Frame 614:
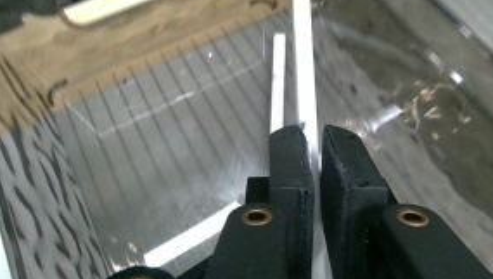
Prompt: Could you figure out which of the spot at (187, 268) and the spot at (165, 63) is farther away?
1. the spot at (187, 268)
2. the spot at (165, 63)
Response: 2

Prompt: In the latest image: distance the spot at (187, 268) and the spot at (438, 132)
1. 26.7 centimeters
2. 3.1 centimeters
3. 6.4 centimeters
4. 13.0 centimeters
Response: 4

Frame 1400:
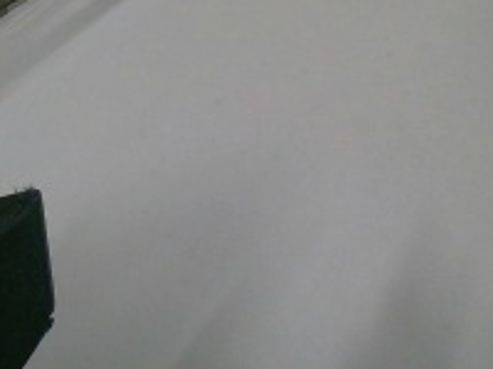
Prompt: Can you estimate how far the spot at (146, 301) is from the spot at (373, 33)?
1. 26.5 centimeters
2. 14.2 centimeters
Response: 2

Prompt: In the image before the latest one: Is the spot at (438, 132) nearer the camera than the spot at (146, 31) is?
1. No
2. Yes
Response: 2

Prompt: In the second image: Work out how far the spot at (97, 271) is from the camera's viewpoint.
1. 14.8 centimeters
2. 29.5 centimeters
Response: 1

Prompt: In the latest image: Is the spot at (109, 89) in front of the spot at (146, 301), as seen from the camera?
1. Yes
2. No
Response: 2

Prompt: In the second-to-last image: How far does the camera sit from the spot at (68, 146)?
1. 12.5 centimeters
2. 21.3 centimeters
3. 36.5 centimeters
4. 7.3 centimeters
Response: 2

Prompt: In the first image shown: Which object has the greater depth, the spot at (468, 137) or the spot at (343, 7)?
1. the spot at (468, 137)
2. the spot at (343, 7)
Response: 2

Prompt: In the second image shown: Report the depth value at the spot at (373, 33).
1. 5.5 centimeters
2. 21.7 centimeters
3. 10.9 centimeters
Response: 2

